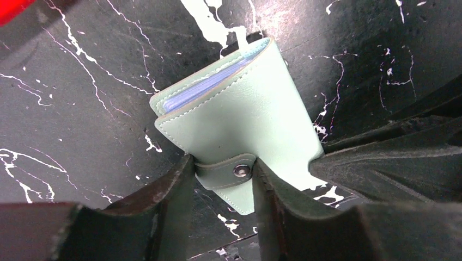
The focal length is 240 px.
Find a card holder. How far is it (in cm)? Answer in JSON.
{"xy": [233, 118], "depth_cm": 12.3}
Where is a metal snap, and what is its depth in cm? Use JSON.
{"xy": [241, 171], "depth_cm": 14.0}
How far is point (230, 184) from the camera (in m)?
0.146
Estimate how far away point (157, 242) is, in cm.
6.6
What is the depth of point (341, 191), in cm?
19.8
